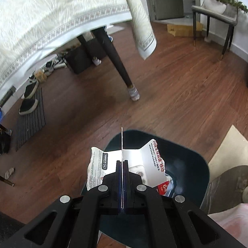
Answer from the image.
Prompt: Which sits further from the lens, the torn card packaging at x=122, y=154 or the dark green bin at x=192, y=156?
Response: dark green bin

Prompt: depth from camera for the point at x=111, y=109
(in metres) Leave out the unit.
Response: 0.67

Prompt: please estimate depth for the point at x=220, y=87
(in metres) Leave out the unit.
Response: 0.60

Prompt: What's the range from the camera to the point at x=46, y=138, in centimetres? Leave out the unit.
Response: 67

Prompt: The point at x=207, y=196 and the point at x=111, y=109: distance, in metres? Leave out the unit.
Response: 0.60

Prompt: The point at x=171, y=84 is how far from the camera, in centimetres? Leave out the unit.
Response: 68

